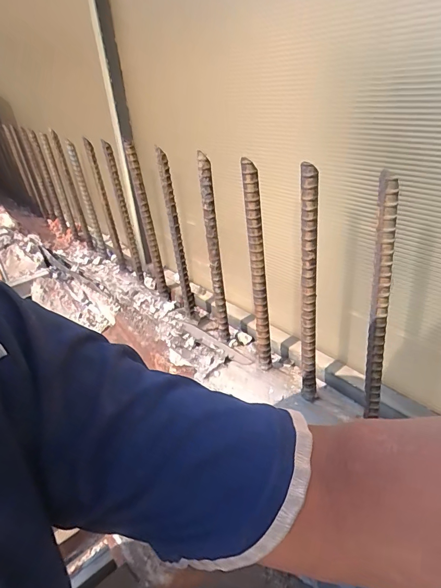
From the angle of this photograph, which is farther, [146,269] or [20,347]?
[146,269]

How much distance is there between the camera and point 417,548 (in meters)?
0.187

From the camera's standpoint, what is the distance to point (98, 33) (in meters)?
0.786

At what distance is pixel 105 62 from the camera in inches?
31.67

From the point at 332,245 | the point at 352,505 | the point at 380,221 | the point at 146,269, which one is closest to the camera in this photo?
the point at 352,505

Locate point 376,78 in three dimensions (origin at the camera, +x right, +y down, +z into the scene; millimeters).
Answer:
(123, -170, 308)

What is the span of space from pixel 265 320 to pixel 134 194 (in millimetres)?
369

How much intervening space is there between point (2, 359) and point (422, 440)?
21.1cm

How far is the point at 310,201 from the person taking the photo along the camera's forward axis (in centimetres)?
44.3

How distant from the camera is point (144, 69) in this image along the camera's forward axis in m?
0.734

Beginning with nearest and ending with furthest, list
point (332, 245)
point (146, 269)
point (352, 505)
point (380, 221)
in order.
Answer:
1. point (352, 505)
2. point (380, 221)
3. point (332, 245)
4. point (146, 269)

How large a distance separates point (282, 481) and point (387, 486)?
5.4 centimetres

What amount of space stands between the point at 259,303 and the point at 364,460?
38.5 cm

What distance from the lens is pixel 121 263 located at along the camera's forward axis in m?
1.016

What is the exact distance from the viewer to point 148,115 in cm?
80.1

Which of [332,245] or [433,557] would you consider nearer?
[433,557]

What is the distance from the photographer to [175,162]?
808 mm

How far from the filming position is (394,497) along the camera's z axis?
197 millimetres

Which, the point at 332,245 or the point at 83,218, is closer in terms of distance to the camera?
the point at 332,245

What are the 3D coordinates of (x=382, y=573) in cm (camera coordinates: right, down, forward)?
(8.2, 14.2, 19.9)

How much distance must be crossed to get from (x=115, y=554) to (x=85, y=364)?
483mm

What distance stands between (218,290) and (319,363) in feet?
0.670

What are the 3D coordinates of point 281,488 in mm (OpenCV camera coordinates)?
(31, 99, 199)
